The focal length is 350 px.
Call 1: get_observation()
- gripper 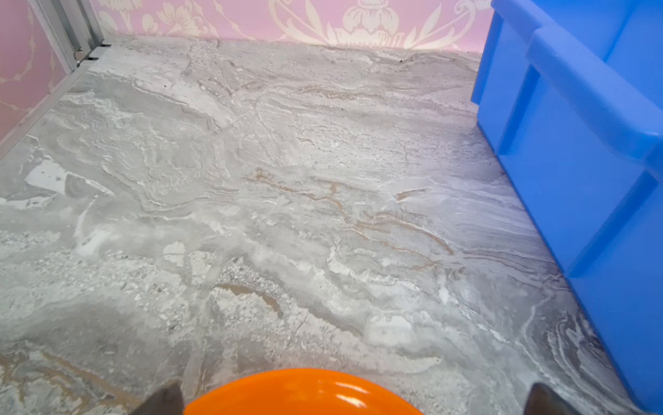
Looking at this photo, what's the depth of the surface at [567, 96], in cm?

Roughly 15.2 centimetres

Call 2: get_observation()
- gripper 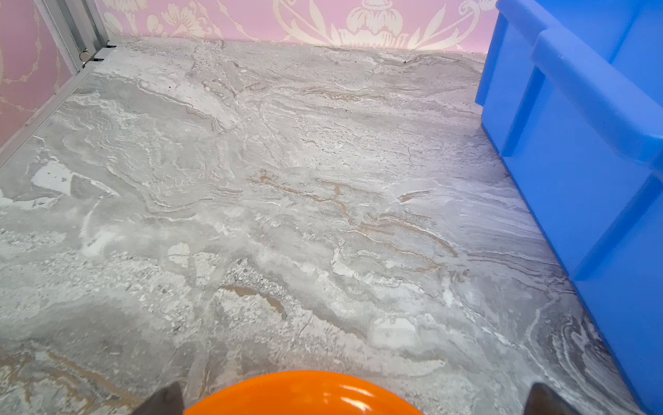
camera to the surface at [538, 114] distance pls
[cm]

Roughly 20.2 centimetres

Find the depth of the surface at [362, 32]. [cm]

Roughly 41.0 centimetres

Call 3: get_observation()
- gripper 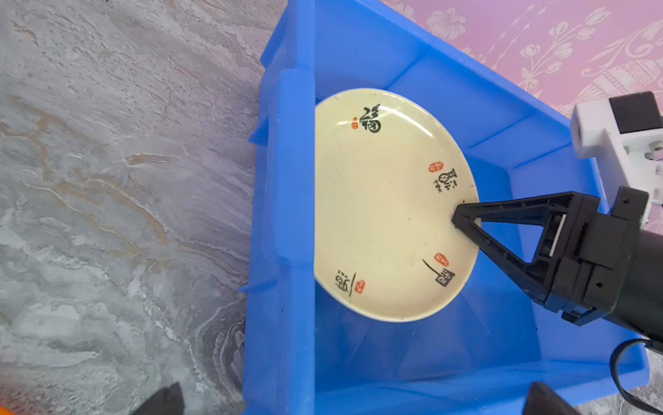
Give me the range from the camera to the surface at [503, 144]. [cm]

Roughly 37.5 centimetres

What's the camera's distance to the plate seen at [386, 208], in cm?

Roughly 25.5 centimetres

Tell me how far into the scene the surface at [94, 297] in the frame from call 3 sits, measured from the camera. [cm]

Roughly 19.3 centimetres

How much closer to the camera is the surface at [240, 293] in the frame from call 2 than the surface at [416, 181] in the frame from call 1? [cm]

5.6 centimetres

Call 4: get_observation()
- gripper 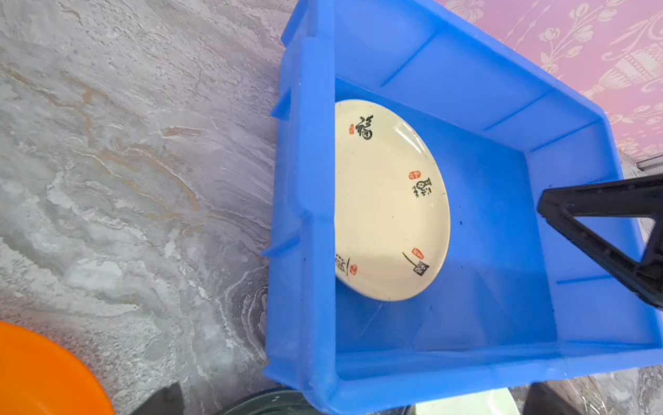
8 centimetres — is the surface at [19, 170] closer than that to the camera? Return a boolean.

False

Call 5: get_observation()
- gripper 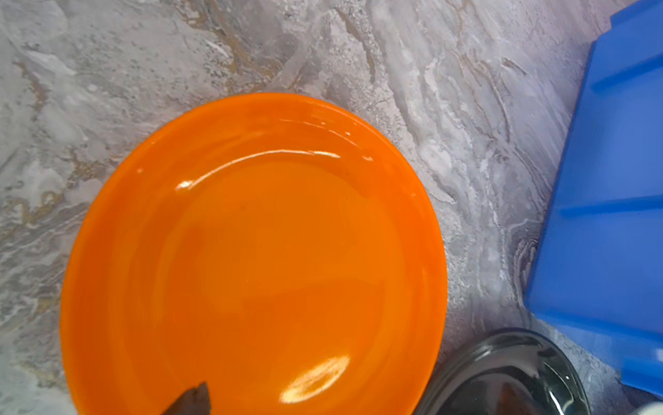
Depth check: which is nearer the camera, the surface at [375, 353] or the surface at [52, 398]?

The surface at [52, 398]

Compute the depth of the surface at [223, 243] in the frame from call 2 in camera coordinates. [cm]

Roughly 20.8 centimetres

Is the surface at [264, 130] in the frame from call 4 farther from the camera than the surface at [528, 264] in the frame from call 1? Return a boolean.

True

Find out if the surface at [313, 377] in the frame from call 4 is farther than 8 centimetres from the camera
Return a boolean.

True

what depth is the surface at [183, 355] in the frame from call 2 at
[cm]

Roughly 16.7 centimetres

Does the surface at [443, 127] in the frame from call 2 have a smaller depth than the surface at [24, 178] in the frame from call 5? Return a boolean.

False

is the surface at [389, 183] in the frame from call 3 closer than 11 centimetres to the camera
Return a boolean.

False

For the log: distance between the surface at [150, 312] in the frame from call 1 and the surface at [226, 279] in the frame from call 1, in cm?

Roughly 3.7 centimetres

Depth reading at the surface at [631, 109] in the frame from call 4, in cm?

Roughly 56.1 centimetres

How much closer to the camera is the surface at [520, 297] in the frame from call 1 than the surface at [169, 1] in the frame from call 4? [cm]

7.2 centimetres

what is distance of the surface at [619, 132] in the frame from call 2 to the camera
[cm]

Roughly 12.8 centimetres

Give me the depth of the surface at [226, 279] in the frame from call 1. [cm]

Roughly 19.2 centimetres

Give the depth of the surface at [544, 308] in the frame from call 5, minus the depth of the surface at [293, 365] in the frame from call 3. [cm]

6.0 centimetres

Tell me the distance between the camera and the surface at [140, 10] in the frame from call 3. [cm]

Roughly 24.7 centimetres

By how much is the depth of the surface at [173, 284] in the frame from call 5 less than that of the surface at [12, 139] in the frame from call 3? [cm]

6.5 centimetres

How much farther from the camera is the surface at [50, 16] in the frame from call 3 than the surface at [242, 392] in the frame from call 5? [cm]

7.8 centimetres

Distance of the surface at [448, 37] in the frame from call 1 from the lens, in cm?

Roughly 41.1 centimetres

